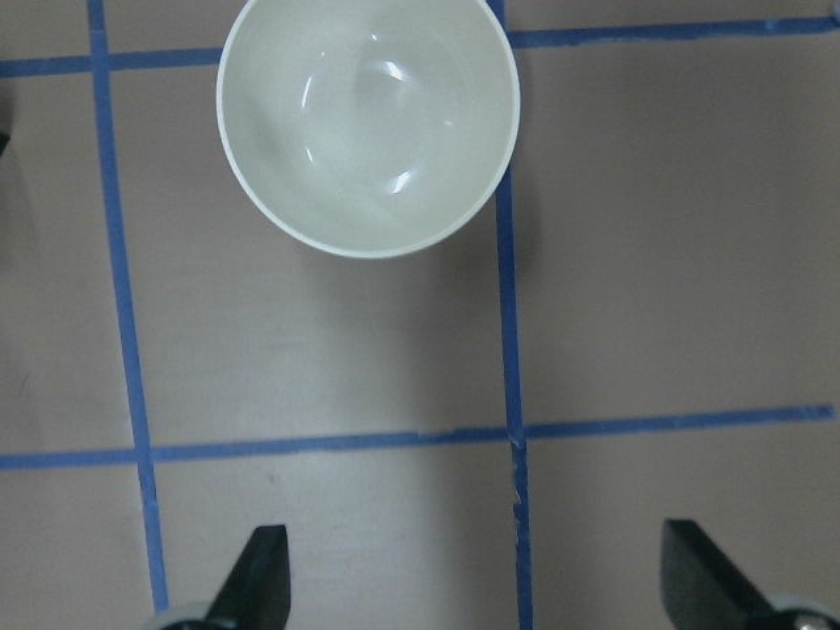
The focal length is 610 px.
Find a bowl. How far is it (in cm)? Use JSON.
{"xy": [369, 112], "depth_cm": 37.0}
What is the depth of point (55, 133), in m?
0.370
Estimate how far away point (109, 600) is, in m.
0.406
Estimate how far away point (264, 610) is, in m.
0.125
